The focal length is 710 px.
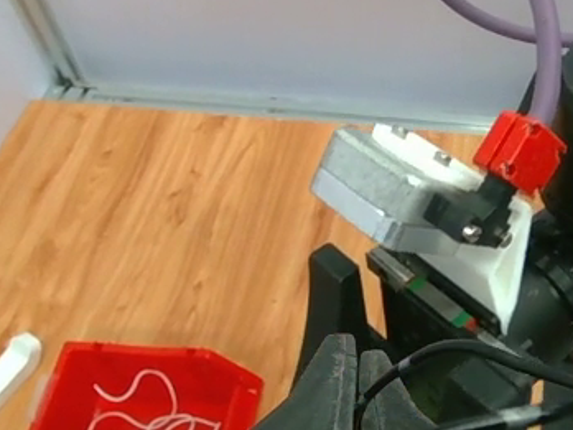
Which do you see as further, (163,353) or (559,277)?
(163,353)

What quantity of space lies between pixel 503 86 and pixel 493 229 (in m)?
0.748

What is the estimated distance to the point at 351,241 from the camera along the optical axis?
2.577ft

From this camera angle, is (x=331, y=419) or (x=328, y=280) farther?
(x=328, y=280)

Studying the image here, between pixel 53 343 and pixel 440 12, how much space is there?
22.51 inches

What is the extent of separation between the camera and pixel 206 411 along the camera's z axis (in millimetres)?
678

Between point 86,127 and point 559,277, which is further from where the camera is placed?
point 86,127

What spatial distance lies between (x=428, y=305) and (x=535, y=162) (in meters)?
0.064

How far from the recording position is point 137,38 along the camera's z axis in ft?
3.285

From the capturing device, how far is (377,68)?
93.4 cm

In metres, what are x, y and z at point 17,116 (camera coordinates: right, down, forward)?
(-0.357, -0.130, 1.006)

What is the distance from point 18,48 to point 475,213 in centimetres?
92.3

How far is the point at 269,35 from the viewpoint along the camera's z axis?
93.8 centimetres

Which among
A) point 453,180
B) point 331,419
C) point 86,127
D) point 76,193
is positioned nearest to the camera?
point 331,419

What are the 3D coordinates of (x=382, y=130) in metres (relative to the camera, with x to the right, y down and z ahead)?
(0.030, -0.025, 0.217)

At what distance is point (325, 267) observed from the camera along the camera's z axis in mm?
264

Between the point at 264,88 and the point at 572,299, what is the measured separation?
789 mm

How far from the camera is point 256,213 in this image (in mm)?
833

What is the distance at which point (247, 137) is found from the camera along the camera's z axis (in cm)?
91.6

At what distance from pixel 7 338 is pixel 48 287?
2.74 inches

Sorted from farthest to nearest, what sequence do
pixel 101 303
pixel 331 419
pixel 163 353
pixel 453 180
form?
1. pixel 101 303
2. pixel 163 353
3. pixel 453 180
4. pixel 331 419

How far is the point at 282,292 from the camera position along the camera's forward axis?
29.86 inches

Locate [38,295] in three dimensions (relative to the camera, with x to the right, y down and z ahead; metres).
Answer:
(-0.270, 0.090, 0.808)
